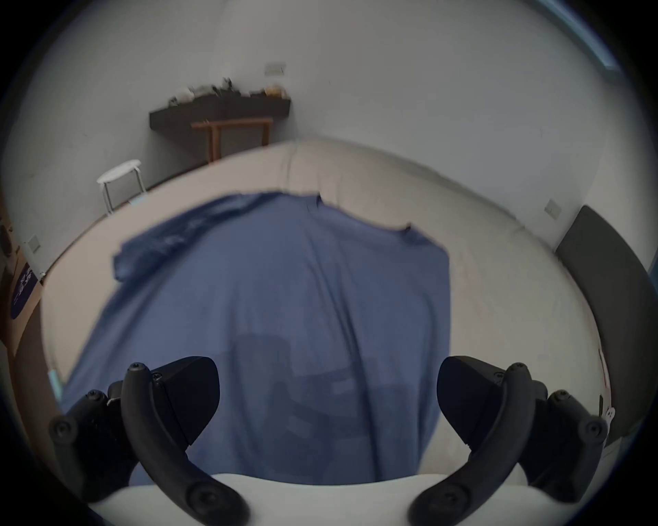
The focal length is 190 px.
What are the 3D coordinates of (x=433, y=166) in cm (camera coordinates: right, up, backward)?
(63.8, 60.3, -99.5)

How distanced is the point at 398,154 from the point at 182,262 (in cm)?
123.5

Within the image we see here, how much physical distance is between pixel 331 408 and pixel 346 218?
11.81 inches

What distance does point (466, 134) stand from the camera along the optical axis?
2.573ft

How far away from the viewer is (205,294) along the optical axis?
0.191 m

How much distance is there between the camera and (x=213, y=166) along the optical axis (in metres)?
0.473

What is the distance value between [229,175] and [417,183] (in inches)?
26.07

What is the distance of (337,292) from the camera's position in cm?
22.6

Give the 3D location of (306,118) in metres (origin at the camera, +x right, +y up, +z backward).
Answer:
(-0.152, 0.983, -1.075)

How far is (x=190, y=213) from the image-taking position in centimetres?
25.2

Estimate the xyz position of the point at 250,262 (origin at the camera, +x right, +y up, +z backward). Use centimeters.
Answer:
(-10.1, 0.2, -23.6)

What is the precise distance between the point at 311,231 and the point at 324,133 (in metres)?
1.150

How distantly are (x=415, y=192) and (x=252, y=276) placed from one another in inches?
23.17

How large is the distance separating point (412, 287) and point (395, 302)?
0.045 metres

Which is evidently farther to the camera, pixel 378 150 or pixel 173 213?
pixel 378 150

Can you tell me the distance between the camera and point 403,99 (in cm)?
80.9

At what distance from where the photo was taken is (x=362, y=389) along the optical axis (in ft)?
0.500

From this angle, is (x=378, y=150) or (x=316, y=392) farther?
(x=378, y=150)

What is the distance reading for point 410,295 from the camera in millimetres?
247

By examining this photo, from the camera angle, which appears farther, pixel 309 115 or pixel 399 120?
pixel 309 115

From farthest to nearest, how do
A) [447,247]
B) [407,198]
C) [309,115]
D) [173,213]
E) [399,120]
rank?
[309,115]
[399,120]
[407,198]
[447,247]
[173,213]

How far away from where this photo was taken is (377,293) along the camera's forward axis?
238mm

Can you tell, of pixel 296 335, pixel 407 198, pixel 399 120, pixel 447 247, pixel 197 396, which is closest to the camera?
pixel 197 396
